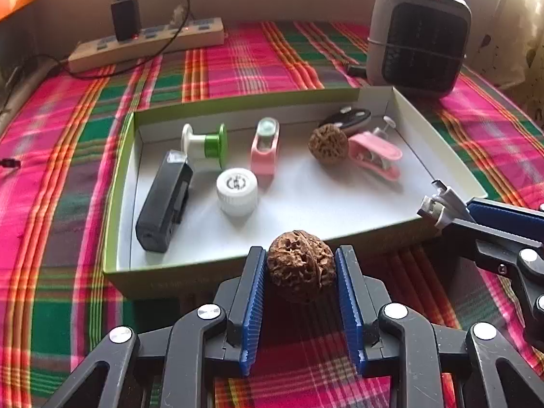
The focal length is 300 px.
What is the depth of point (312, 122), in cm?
27.2
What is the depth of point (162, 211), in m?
0.158
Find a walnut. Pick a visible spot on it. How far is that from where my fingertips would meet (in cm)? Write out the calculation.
Where the fingertips would meet: at (299, 256), depth ≈ 13.1 cm
Walnut: at (302, 269), depth ≈ 10.5 cm
Forward = object depth - fingertip depth = 10.5 - 13.1 = -2.6 cm
Right of the fingertips ≈ 0.1 cm
Down from the fingertips ≈ -0.2 cm
Straight-line distance = √(forward² + right² + down²) = √((-2.6)² + 0.1² + (-0.2)²) = 2.6 cm
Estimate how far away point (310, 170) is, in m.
0.229
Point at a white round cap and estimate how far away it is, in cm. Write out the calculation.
Position in the image: (238, 184)
Edge pixels: (236, 167), (238, 216)
Apparent size = √((238 - 236)² + (216 - 167)²) = 49 px
Physical size ≈ 3.2 cm
Depth = focal length · physical size / apparent size = 300 · 3.2 / 49 = 19.6 cm
